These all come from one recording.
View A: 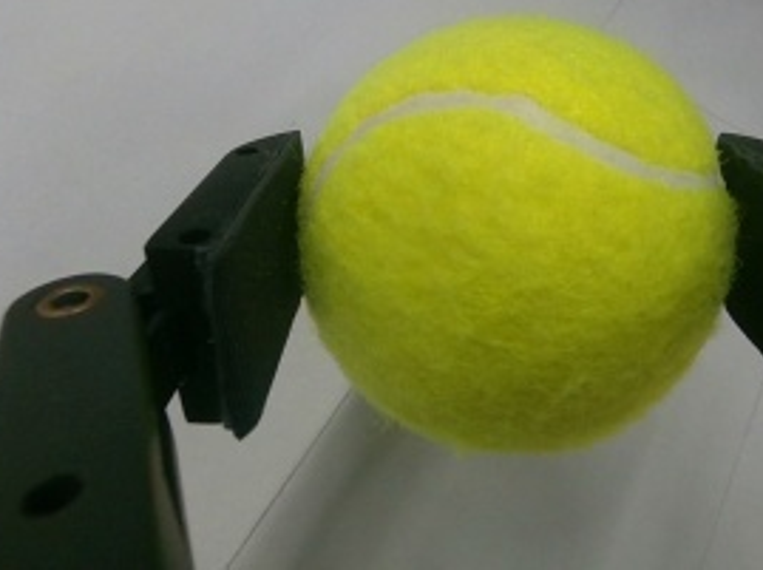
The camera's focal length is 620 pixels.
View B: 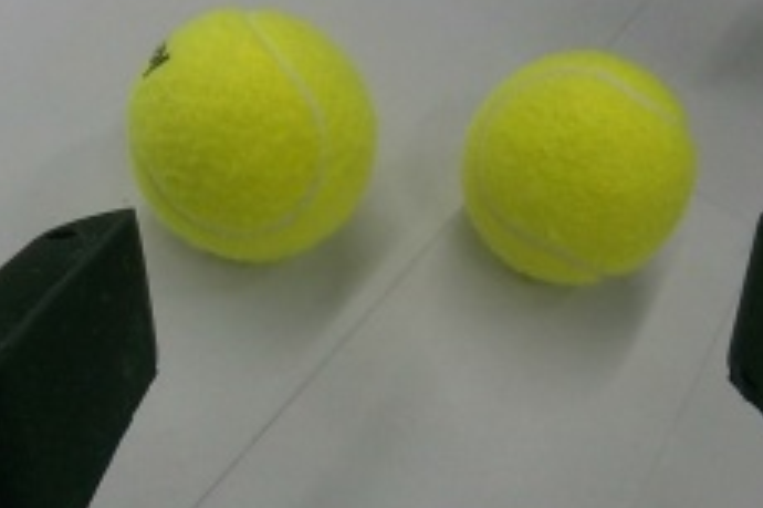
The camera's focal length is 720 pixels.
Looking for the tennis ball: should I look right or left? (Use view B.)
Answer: left
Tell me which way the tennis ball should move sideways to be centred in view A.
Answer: left
